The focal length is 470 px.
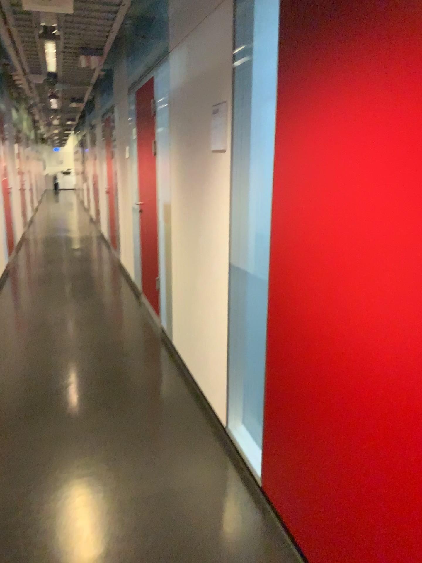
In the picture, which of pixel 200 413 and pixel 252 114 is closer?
pixel 252 114

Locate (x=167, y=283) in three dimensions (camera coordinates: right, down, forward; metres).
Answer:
(-0.32, 0.06, 3.52)

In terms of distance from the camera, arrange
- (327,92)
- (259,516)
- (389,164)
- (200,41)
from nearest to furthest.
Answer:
(389,164)
(327,92)
(259,516)
(200,41)

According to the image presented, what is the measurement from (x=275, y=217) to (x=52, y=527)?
151 centimetres

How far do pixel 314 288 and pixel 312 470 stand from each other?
61cm

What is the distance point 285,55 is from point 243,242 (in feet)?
2.92

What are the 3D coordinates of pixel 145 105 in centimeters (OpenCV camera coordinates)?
(-53, -139, 383)

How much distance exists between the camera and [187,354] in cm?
302

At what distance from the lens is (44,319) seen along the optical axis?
4.43m

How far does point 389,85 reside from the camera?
108 centimetres

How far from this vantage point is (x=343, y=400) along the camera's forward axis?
1.34 m

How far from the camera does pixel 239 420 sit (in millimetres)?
2430

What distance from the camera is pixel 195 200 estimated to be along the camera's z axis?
263cm

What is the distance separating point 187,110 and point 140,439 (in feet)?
6.12

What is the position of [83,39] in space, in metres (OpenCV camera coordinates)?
(-0.92, -1.71, 3.40)

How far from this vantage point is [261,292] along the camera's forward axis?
2119 millimetres

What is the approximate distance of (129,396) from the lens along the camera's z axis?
298 centimetres

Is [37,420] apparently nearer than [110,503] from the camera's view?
No

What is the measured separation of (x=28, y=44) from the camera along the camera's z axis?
3.45m

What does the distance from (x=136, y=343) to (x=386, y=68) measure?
316 centimetres

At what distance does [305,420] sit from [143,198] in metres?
2.98

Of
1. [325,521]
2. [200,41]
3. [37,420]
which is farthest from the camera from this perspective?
[37,420]

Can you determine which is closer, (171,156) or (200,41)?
(200,41)
